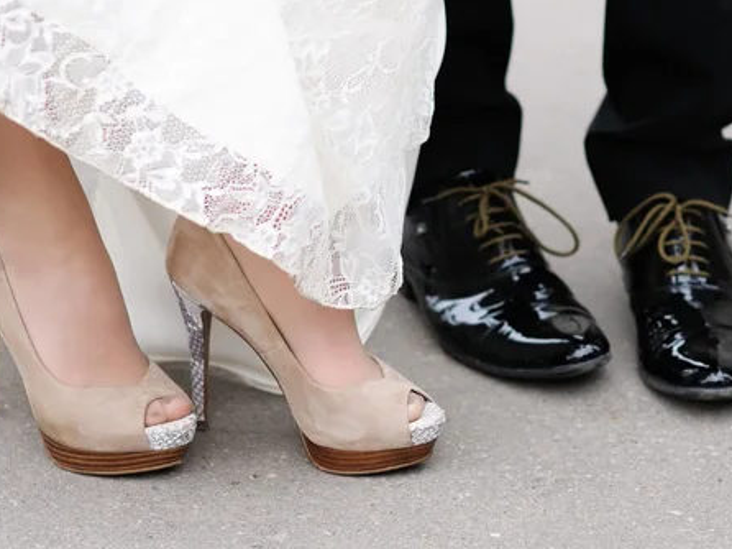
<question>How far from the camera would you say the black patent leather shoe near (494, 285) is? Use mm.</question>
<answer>Roughly 1827 mm.</answer>
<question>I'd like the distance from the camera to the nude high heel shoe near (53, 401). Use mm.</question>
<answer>Roughly 1597 mm.</answer>
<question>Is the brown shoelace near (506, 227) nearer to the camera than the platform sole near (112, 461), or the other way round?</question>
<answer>The platform sole.</answer>
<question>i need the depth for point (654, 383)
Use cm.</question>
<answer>Roughly 176.6 cm.</answer>
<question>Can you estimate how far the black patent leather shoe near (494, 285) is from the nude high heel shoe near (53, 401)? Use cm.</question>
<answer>Roughly 39.5 cm.</answer>
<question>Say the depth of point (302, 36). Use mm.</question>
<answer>Roughly 1504 mm.</answer>
